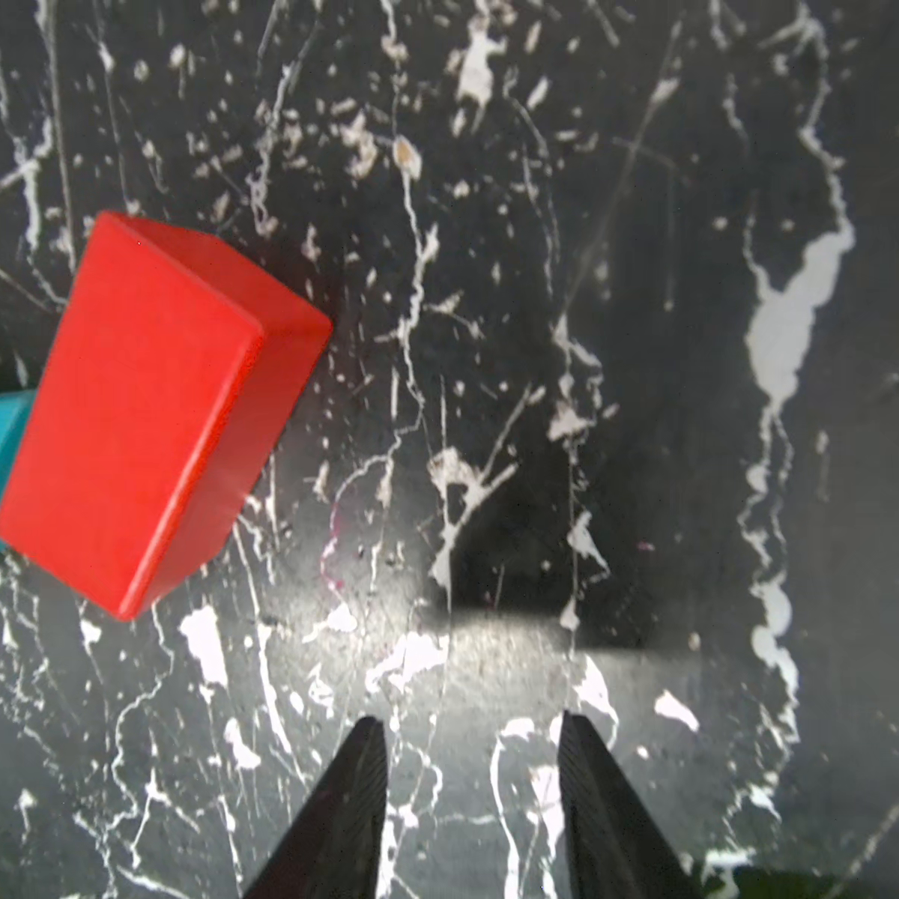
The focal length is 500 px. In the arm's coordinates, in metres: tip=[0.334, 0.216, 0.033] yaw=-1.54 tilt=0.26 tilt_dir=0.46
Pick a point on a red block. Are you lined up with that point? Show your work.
Red block: pixel (189, 347)
Spot straight below the gripper: (511, 671)
Gap right in the image ≈ -0.048 m
Gap up in the image ≈ 0.069 m
Image right, in the arm's axes = (cos(yaw), sin(yaw)) = (cos(-1.54), sin(-1.54)) = (0.031, -1.000)
Image up, in the arm's axes = (-sin(yaw), cos(yaw)) = (1.000, 0.031)
Move = gap right × image right + gap up × image up = -0.048 × (0.031, -1.000) + 0.069 × (1.000, 0.031) = (0.068, 0.050) m
Goal = tip + move = (0.334, 0.216) + (0.068, 0.050) = (0.402, 0.266) m
Distance to move = √(0.068² + 0.050²) = 0.084 m
Lined up (within 0.02 m)? 0.084 ≥ 0.02, so no
